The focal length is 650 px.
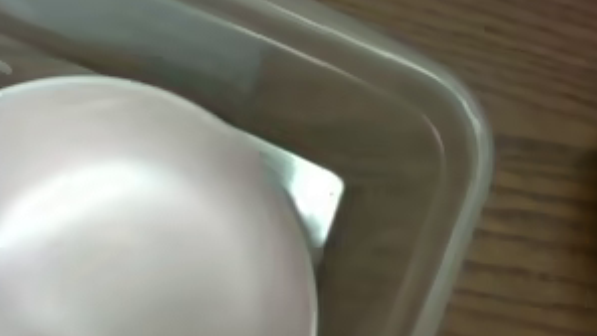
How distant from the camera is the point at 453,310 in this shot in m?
0.226

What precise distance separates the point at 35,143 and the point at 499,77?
0.512ft

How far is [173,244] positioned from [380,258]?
0.080 meters

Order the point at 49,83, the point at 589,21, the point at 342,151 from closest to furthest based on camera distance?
the point at 49,83 < the point at 342,151 < the point at 589,21

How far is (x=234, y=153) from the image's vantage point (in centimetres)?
16.7

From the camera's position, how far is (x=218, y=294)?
175 mm

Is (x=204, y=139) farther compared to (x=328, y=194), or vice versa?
(x=328, y=194)

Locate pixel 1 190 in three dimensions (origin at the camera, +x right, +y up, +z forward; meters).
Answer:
(-0.078, -0.006, 0.165)

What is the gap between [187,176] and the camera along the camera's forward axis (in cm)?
17.3

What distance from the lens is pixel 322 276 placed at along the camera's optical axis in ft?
0.730

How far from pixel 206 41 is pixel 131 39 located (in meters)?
0.034

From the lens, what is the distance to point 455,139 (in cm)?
13.0

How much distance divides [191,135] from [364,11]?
95mm

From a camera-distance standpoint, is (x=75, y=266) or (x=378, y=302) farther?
(x=378, y=302)

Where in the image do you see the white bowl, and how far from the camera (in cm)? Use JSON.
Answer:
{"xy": [69, 324], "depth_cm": 16.8}

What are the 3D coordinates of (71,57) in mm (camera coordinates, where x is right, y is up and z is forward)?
(-77, 37, 218)

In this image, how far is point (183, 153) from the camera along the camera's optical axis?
170 millimetres

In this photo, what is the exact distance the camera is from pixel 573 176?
0.767 ft
